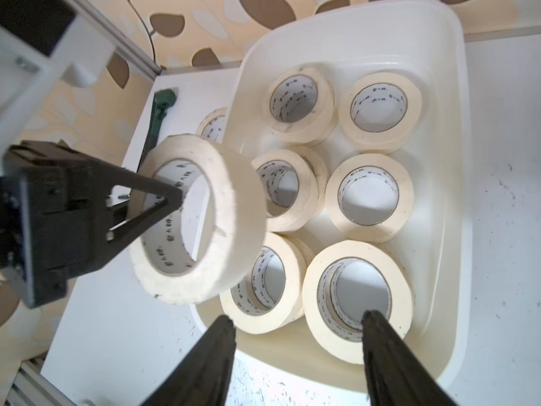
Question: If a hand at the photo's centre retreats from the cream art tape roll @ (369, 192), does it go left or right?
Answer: left

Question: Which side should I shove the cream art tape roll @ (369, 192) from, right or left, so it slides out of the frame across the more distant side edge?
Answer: right

